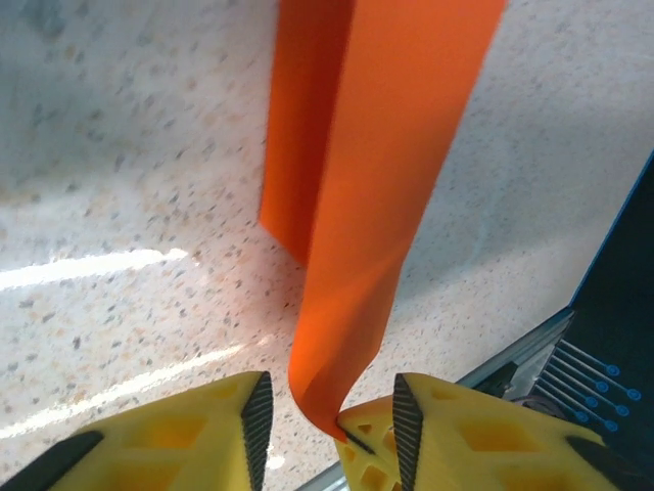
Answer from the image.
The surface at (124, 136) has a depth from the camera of 110 millimeters.
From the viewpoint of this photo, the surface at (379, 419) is 178 millimeters away.
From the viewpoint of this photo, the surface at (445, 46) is 165 millimeters away.
